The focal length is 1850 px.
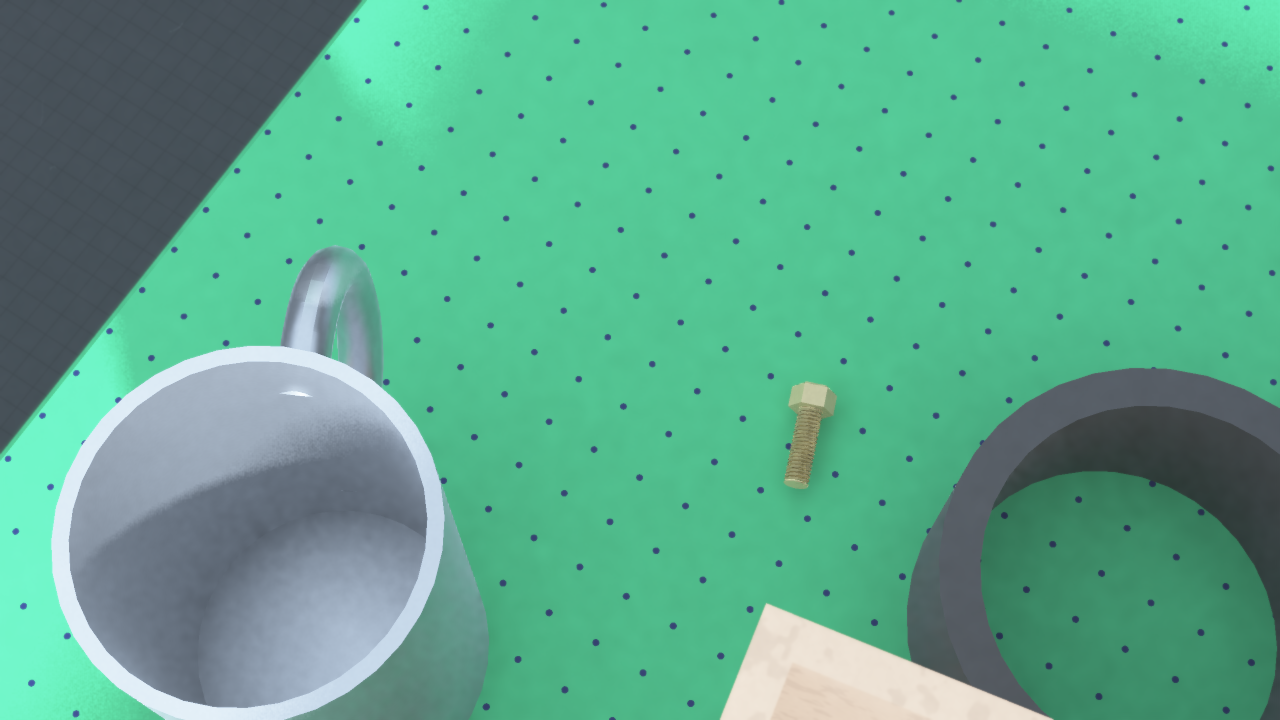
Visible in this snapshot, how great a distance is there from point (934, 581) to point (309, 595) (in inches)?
5.58

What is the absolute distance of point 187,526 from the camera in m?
0.386

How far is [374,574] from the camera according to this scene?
423mm

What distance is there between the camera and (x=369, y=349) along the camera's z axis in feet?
1.324

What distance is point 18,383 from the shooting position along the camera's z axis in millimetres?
1294

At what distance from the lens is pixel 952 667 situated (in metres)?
0.379

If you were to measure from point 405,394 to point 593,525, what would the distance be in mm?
56

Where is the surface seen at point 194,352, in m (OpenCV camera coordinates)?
(-0.108, -0.002, 0.446)

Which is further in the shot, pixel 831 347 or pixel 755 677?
pixel 831 347

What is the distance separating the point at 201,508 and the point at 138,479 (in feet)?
0.123

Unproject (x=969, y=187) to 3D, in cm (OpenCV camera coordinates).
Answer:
(8.2, -4.3, 46.1)

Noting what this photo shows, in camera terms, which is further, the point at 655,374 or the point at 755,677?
the point at 655,374

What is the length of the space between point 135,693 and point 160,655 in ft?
0.216

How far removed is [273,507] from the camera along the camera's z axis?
1.358 ft

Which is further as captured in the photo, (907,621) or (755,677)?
(907,621)

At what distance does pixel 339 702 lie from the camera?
31.6cm

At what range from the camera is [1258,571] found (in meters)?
0.427

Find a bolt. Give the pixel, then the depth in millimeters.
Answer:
(806, 428), 432 millimeters
